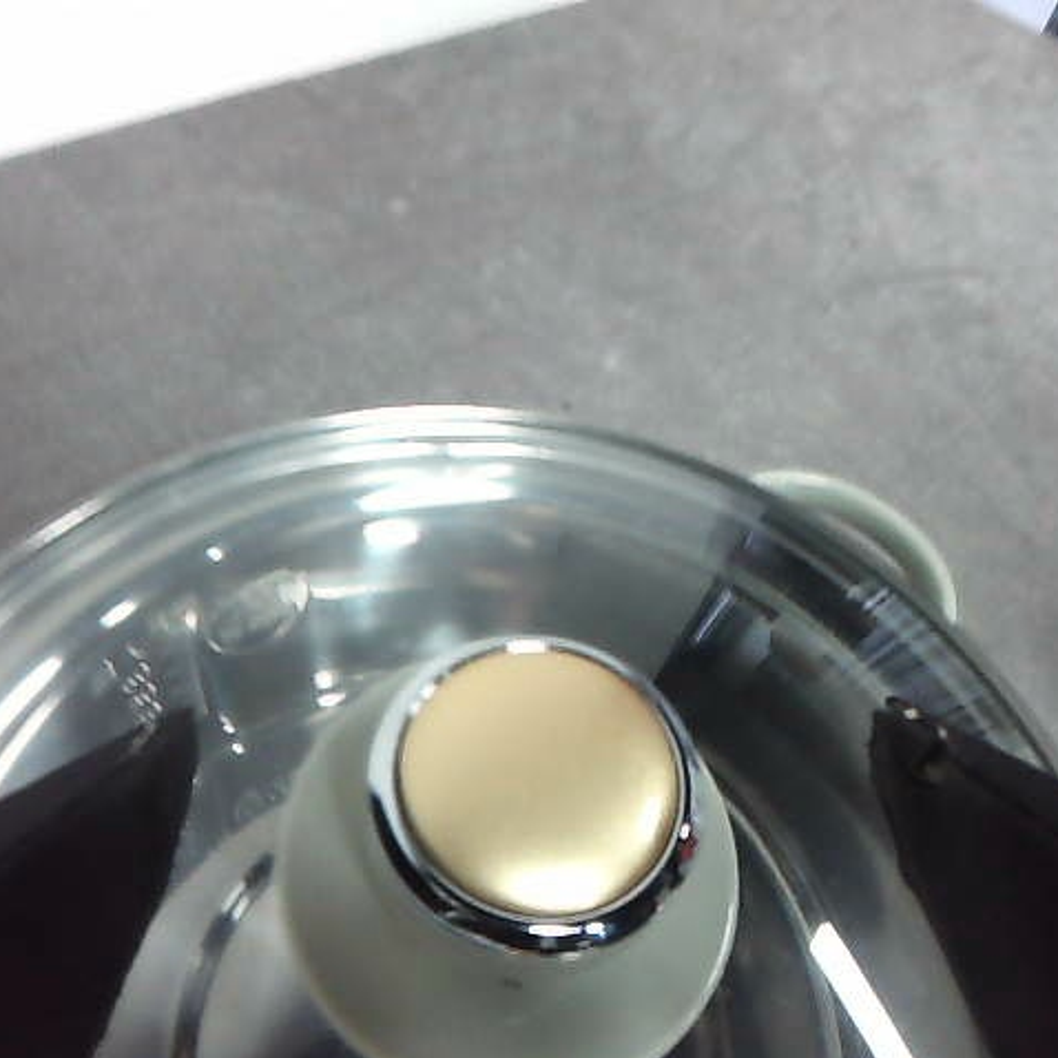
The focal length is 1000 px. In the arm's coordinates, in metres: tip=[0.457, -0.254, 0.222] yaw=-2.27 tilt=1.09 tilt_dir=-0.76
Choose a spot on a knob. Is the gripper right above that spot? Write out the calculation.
Knob: pixel (534, 808)
Going straight down, the gripper lands at: (526, 786)
Offset right in the picture ≈ 0.001 m
Offset up in the picture ≈ -0.003 m
Picture right, in the arm's axes = (cos(yaw), sin(yaw)) = (cos(-2.27), sin(-2.27)) = (-0.644, -0.765)
Picture up, in the arm's axes = (-sin(yaw), cos(yaw)) = (0.765, -0.644)
Move = offset right * picture right + offset up * picture up = 0.001 * (-0.644, -0.765) + (-0.003) * (0.765, -0.644) = (-0.003, 0.001) m
Target = tip + move = (0.457, -0.254) + (-0.003, 0.001) = (0.454, -0.253) m
Distance to move = sqrt((-0.003)^2 + 0.001^2) = 0.003 m
Lined up (within 0.02 m)? 0.003 < 0.02, so yes
